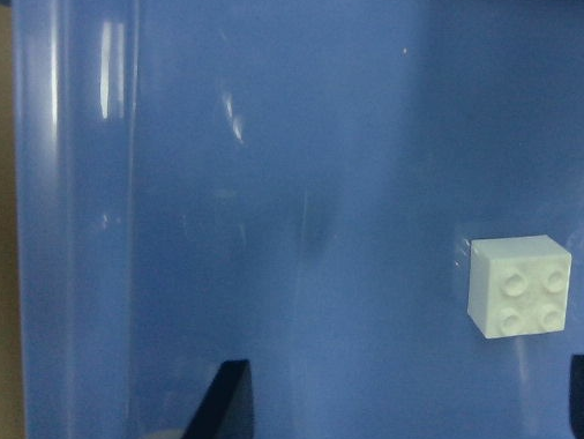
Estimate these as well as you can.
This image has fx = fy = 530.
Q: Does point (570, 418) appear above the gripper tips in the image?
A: No.
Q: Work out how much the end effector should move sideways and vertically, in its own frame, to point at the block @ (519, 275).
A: Right by 1.7 in / up by 0.8 in.
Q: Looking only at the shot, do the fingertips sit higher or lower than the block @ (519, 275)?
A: Lower.
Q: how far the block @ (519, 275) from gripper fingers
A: Roughly 2.2 in.
